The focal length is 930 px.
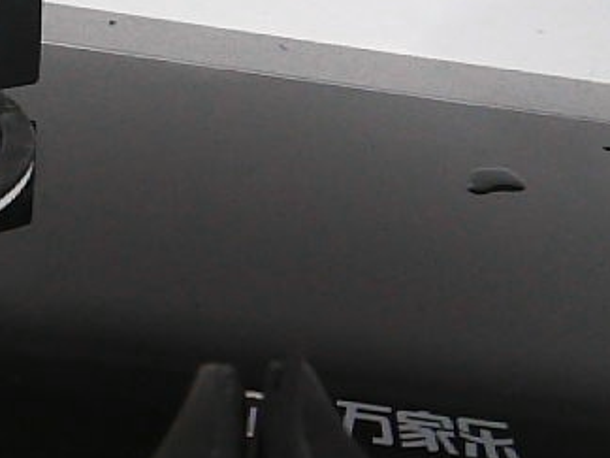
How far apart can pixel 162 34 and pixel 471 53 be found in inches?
7.45

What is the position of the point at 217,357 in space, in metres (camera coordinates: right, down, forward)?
(-0.024, 0.036, 0.260)

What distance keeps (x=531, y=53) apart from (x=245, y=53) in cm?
18.1

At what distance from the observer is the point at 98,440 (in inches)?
8.75

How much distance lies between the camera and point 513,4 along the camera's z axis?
557 millimetres

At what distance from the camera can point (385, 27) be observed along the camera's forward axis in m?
0.558

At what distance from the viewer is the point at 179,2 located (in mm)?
543

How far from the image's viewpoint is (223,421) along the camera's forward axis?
97mm

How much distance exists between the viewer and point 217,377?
0.356ft

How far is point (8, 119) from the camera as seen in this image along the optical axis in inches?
13.72

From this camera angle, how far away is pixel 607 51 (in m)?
0.573

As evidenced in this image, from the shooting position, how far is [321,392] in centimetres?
10.4

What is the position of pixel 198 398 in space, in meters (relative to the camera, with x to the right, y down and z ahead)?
(-0.012, 0.018, 0.102)

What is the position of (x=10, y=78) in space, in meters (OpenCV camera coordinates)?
(-0.121, -0.062, 0.372)
